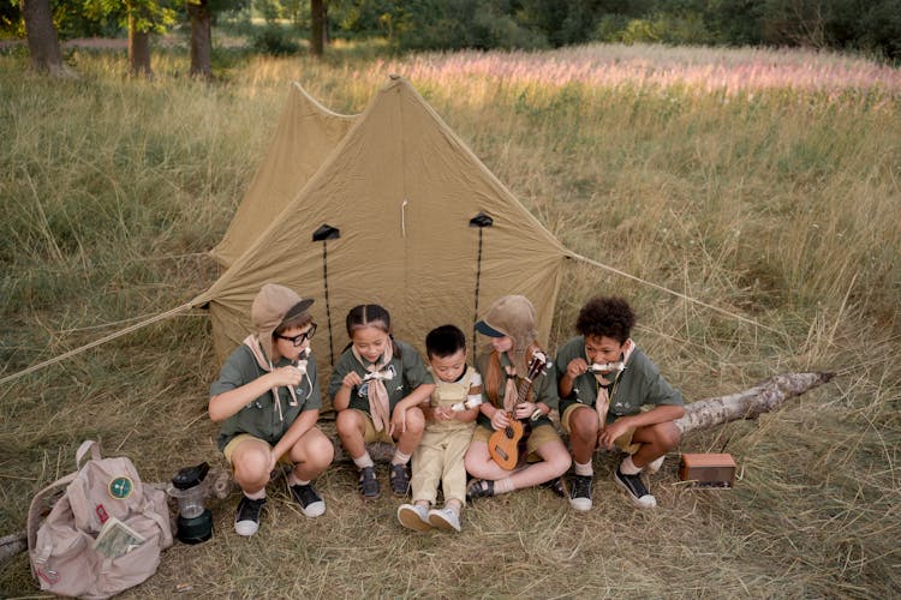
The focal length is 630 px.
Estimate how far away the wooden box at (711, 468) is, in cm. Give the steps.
Endpoints: (678, 469), (736, 470)
True size ≈ 28.2 cm
Apparent size = sqrt((736 - 678)^2 + (470 - 469)^2) = 58 px
Depth = focal length * true size / apparent size = 630 * 28.2 / 58 = 306.3 cm
